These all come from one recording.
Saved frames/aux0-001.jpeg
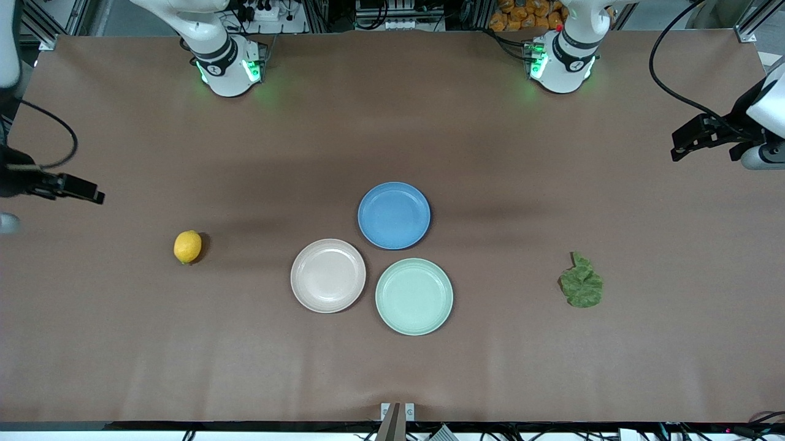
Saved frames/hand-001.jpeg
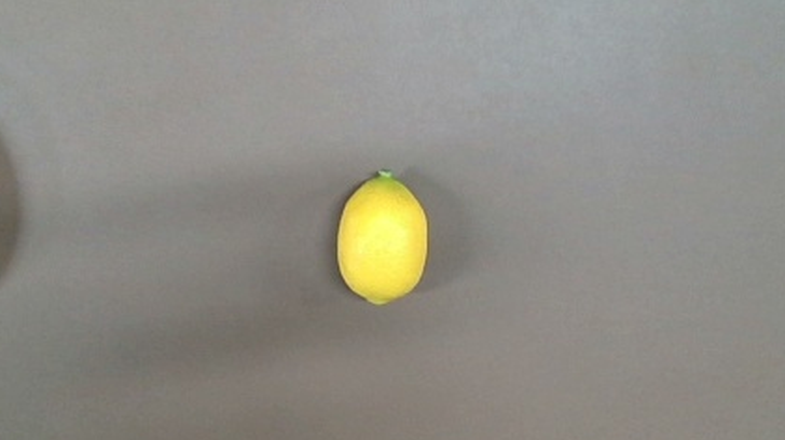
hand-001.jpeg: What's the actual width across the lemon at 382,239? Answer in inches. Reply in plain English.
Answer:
Roughly 2.5 inches.
